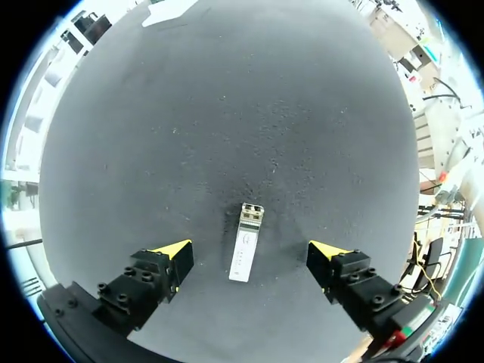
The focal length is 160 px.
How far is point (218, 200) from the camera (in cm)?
10.5
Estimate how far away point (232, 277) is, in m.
0.098
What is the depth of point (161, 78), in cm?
11.0
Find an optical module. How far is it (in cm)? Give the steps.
Pixel: (246, 242)
Edges: (235, 241), (257, 245)
Size in pixels = sqrt((257 - 235)**2 + (245 - 241)**2) = 22 px
Actual size ~ 1.4 cm
Depth = focal length * actual size / size in pixels = 160 * 1.4 / 22 = 10.2 cm
